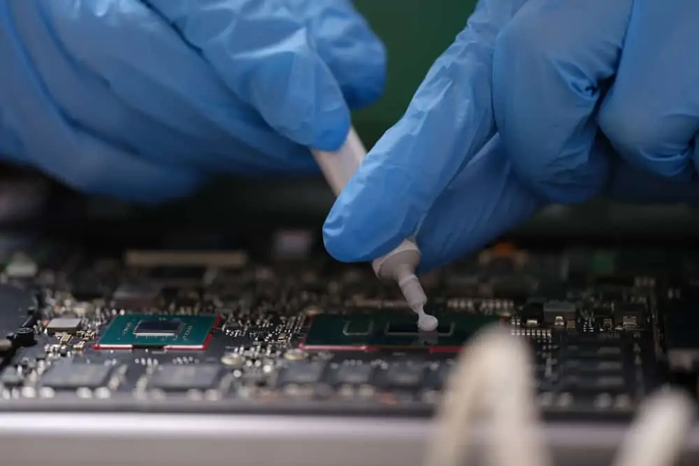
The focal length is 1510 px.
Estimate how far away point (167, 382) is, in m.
0.309
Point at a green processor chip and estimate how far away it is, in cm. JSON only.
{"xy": [159, 332], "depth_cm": 33.8}
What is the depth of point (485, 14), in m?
0.342
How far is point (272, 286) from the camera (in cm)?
37.2
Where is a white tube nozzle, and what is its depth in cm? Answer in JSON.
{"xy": [395, 258], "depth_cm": 34.0}
